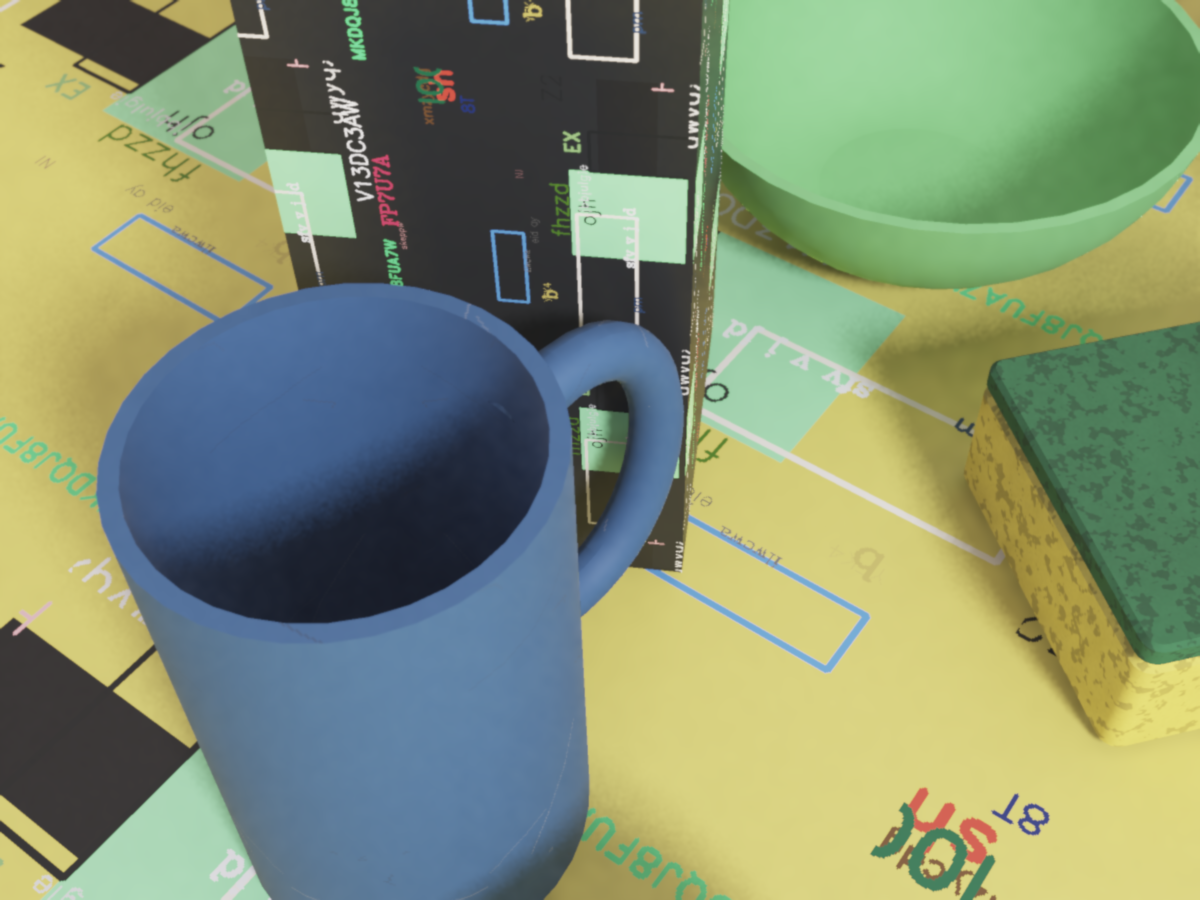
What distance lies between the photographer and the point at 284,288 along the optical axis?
14.81 inches

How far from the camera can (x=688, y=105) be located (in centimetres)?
22.6

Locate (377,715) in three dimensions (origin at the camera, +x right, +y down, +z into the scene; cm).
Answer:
(-3.0, 3.6, 20.2)

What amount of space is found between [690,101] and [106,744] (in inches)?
6.66

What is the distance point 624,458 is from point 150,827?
0.369 ft

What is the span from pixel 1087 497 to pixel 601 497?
0.305ft

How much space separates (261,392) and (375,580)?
0.190 feet

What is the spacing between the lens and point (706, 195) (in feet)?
0.898

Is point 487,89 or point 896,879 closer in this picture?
point 487,89

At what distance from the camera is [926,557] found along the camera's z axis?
1.044 feet

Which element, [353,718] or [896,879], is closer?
[353,718]

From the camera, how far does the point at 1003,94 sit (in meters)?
0.405

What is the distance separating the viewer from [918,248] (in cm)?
32.4

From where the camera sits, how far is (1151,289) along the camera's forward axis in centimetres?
37.0

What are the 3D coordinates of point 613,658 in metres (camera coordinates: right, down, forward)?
(0.003, 0.042, 0.304)

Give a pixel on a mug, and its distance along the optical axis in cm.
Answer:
(369, 515), 26.7 cm

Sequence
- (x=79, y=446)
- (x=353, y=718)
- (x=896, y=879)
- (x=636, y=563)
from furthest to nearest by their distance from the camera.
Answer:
(x=79, y=446) → (x=636, y=563) → (x=896, y=879) → (x=353, y=718)

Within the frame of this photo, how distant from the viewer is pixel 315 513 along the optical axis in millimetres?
262
